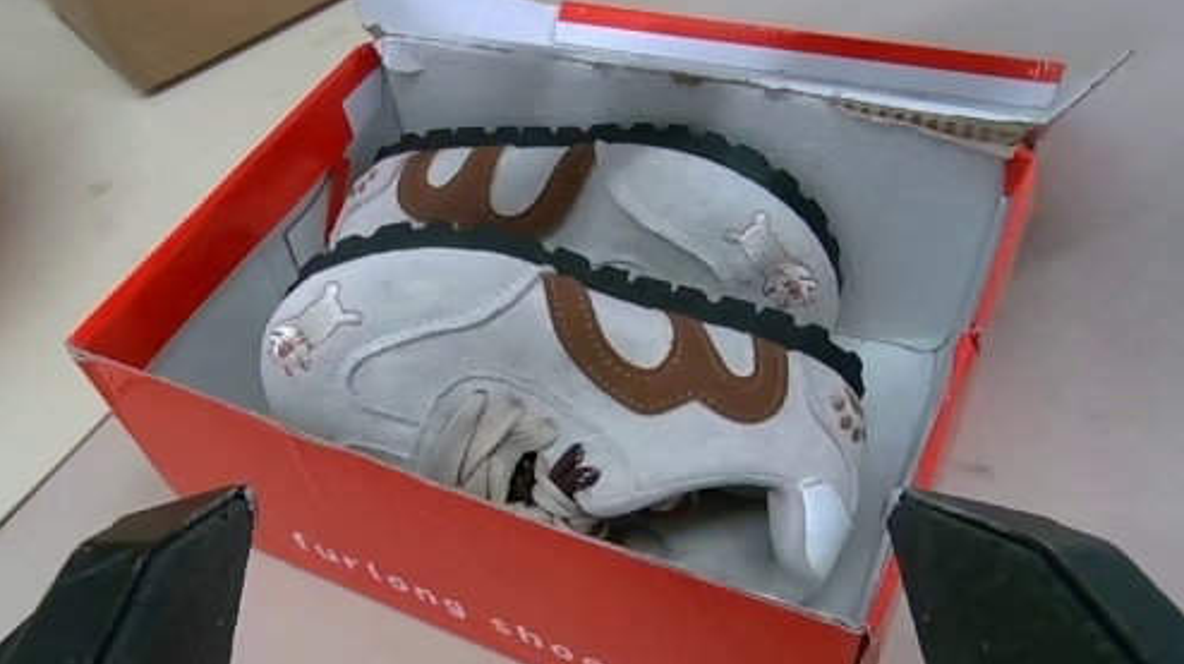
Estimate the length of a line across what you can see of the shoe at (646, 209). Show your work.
True span ≈ 14.0 cm
Endpoints: (376, 163), (834, 241)
Apparent span = √((834 - 376)² + (241 - 163)²) = 465 px
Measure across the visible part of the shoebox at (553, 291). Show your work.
True span ≈ 19.0 cm
Endpoints: (428, 621), (658, 16)
Apparent span = √((658 - 428)² + (621 - 16)²) = 647 px
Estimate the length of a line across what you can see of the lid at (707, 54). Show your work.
True span ≈ 20.8 cm
Endpoints: (359, 10), (1075, 101)
Apparent span = √((1075 - 359)² + (101 - 10)²) = 722 px
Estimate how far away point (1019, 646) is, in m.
0.08
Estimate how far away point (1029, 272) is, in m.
0.31
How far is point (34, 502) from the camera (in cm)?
31.4
